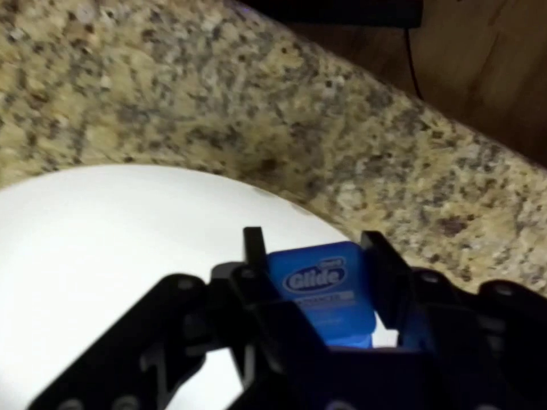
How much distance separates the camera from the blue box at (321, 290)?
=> 15.1 centimeters
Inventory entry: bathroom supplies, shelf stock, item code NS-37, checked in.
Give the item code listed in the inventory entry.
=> NS-37
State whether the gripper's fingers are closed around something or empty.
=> The gripper's fingers are closed around something.
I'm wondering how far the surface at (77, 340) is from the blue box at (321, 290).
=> 19.9 centimeters
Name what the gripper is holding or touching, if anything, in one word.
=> Floss
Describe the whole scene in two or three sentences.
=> A black gripper holds a small blue Glide dental floss container above a round white surface, which looks like a plate or a basin. Around it is a speckled tan, grey and brown granite-like counter. Beyond the counter's edge, a dark object with a thin cord and a brown wood-look floor can be seen.
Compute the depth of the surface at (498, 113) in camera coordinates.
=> 114.0 centimeters
